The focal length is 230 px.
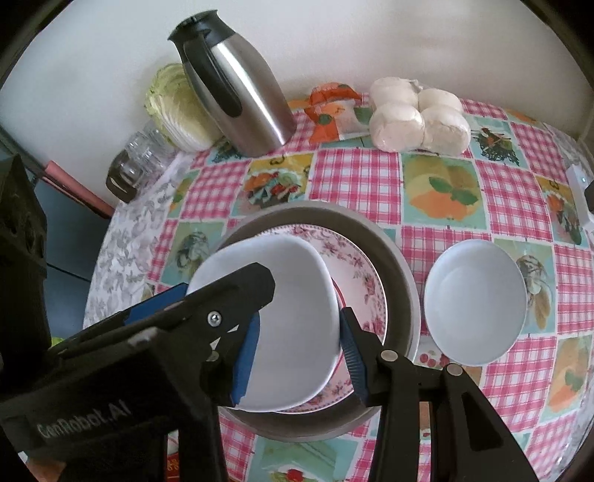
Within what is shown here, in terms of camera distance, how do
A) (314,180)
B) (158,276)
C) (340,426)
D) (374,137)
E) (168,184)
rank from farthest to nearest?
(168,184) > (158,276) > (314,180) > (374,137) > (340,426)

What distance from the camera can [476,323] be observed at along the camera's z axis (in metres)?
0.165

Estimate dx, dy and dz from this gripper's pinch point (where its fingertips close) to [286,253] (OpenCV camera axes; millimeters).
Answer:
(-7, -37, 18)

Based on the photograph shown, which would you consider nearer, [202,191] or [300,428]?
[300,428]

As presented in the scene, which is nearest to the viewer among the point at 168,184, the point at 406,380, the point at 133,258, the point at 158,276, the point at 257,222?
the point at 406,380

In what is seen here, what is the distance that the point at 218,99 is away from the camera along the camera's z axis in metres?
0.221

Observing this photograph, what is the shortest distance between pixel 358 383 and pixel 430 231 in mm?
222

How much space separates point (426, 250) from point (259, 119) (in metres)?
0.304

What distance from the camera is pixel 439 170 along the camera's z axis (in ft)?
0.820

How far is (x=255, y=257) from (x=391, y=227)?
175 millimetres

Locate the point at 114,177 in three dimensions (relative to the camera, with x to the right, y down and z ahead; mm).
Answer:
(-457, -196, 415)

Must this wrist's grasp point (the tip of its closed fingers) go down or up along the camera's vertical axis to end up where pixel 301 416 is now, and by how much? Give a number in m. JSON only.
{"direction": "down", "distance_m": 0.102}

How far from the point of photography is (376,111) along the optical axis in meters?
0.243

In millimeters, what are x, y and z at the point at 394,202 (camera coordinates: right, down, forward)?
(124, -66, 261)

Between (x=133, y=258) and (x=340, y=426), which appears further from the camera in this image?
(x=133, y=258)

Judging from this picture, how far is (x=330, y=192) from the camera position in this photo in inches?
11.63

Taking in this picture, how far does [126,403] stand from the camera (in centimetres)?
3.5

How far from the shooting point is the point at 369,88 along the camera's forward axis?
14.43 inches

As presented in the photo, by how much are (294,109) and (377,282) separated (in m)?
0.394

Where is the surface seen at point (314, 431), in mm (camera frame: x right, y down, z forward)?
(16, 148, 149)

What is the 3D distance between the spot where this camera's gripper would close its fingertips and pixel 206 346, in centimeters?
7.2

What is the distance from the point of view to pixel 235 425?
0.724ft

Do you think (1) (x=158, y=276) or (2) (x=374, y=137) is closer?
(2) (x=374, y=137)

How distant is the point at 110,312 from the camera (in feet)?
1.273

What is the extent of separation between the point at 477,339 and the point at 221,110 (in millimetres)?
440

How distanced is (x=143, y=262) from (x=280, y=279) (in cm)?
37.8

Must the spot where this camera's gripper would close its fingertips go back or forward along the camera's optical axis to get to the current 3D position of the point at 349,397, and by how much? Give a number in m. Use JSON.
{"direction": "forward", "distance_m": 0.025}
